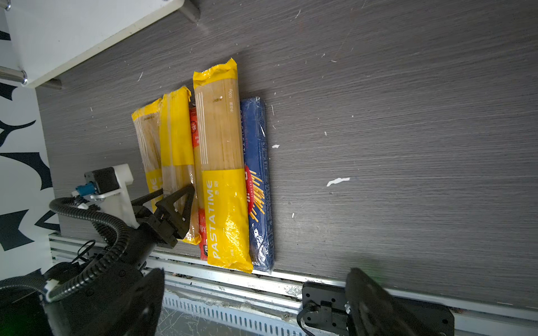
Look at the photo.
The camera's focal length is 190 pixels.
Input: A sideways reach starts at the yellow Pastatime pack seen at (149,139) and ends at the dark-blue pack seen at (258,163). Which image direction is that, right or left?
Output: Right
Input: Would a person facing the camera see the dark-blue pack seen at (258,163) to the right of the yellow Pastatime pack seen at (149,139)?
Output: No
